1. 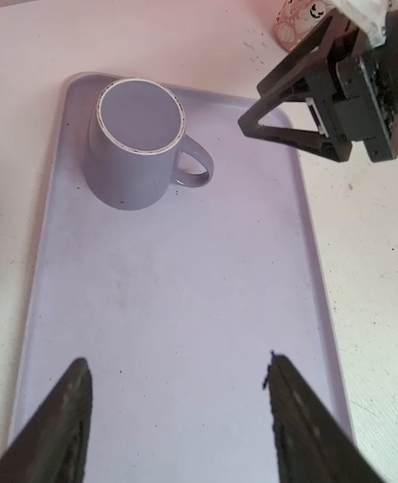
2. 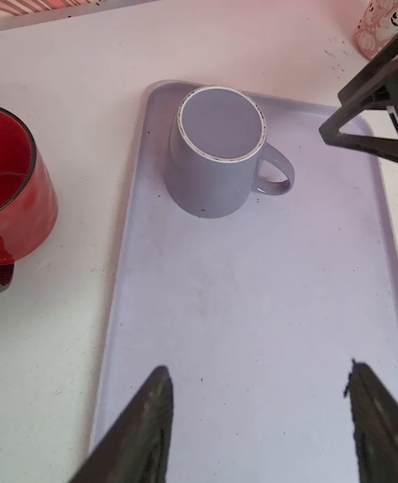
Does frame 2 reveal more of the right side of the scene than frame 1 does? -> No.
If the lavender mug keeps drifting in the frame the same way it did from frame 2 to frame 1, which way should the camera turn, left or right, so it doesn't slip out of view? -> Left.
